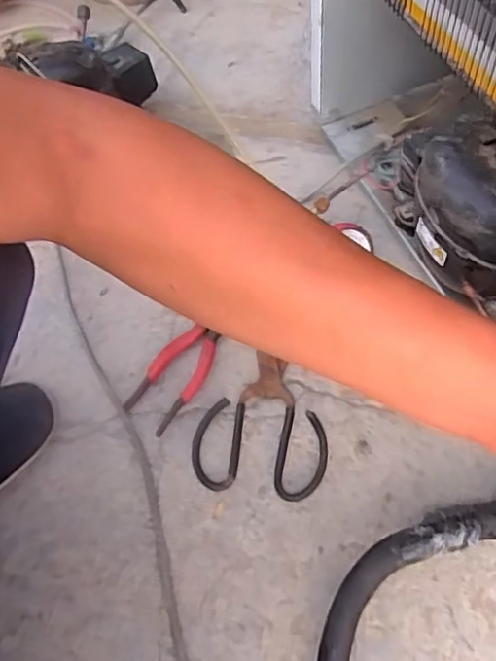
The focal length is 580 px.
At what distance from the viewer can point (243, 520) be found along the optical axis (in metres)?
0.590

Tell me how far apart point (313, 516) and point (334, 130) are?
472 millimetres

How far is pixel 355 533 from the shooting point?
1.885ft

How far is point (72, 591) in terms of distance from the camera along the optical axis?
1.908 ft

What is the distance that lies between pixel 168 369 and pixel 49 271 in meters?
0.212

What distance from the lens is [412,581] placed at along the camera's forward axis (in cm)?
55.7

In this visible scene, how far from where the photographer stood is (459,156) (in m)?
0.501

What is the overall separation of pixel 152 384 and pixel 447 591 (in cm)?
34.6

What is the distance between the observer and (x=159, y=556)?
0.585 m

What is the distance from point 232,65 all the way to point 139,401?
534 mm

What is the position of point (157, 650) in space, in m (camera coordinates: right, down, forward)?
(-0.078, 0.270, 0.557)

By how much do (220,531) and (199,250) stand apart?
1.286 ft

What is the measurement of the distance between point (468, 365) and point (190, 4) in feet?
2.874

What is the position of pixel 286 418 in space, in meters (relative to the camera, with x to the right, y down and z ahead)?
(0.041, 0.084, 0.619)

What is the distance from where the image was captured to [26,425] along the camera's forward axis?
0.616 m

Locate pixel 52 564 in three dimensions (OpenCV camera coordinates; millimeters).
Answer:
(-183, 212, 592)

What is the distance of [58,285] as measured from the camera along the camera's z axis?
0.717m

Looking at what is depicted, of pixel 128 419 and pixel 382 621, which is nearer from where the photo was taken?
pixel 382 621

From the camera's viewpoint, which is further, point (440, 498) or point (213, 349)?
point (213, 349)

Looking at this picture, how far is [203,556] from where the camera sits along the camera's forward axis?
1.912 feet
